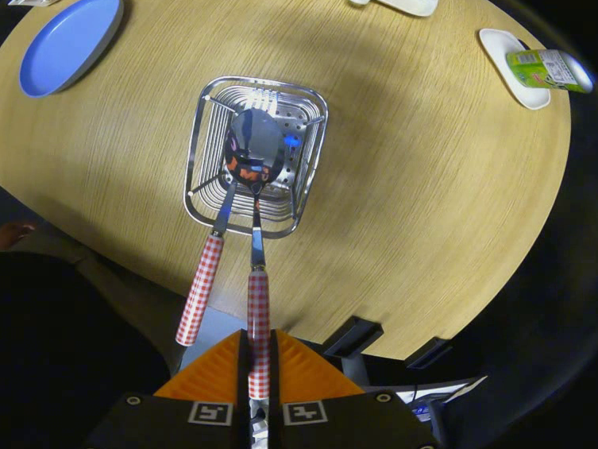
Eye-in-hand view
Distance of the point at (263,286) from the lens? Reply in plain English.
About 13.4 centimetres.
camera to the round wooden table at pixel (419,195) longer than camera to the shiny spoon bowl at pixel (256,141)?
yep
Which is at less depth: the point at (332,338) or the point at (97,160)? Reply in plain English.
Should be the point at (97,160).
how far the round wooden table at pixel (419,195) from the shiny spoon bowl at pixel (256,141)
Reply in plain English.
It comes to 18.4 centimetres.
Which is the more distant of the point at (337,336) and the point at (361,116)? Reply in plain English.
The point at (337,336) lies farther out.
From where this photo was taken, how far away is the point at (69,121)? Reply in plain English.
I'd say 21.5 centimetres.
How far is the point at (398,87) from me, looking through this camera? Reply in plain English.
Estimated at 21.1 centimetres.
